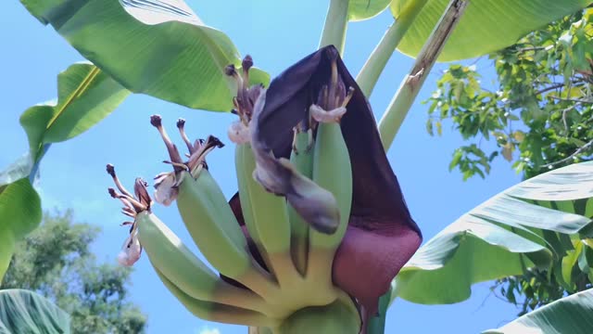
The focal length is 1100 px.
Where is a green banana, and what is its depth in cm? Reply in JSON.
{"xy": [330, 169], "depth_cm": 67.1}
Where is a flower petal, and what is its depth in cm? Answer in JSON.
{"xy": [370, 177], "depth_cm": 70.4}
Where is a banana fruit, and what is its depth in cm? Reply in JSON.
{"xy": [297, 220], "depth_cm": 67.5}
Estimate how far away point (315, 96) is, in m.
0.69
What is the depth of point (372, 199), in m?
0.70
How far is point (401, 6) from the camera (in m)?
0.91
